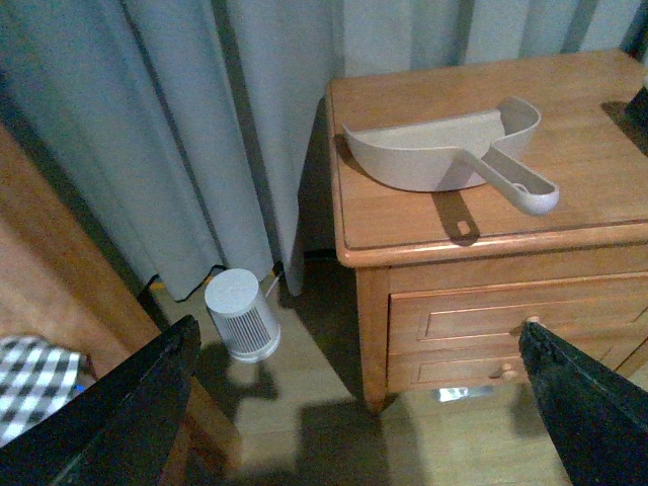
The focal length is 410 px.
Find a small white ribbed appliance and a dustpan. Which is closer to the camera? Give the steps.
Small white ribbed appliance: at (248, 328), depth ~ 79.9 cm
Dustpan: at (460, 152), depth ~ 39.0 cm
Compare the depths: 39.0 < 79.9
Closer: dustpan
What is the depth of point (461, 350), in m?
0.572
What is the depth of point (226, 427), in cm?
69.3
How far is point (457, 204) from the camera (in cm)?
43.5
